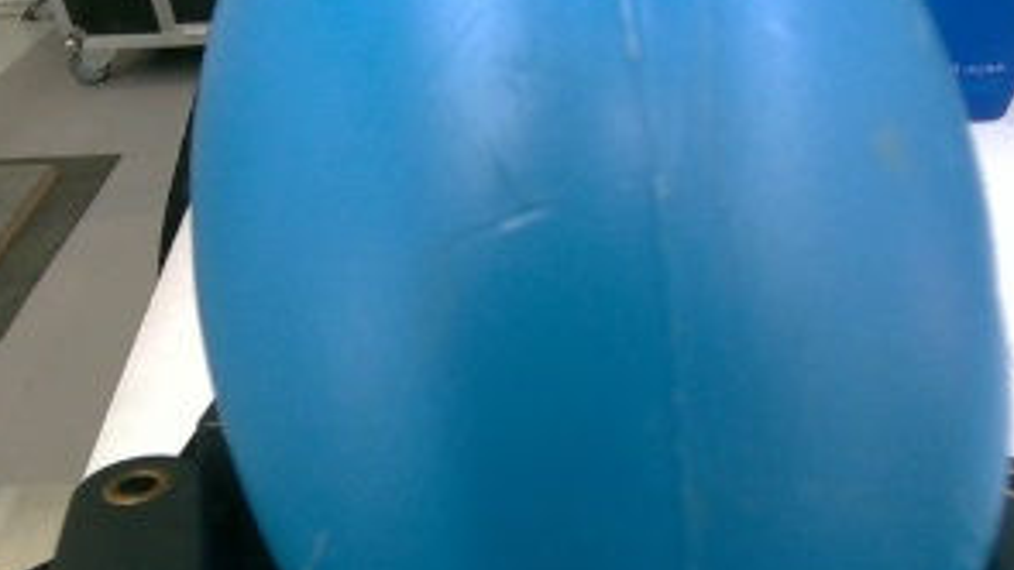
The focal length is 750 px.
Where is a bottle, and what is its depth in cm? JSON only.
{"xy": [599, 269], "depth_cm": 5.3}
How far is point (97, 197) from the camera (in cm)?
154.9
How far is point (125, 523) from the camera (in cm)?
7.5
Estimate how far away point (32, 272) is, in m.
1.367
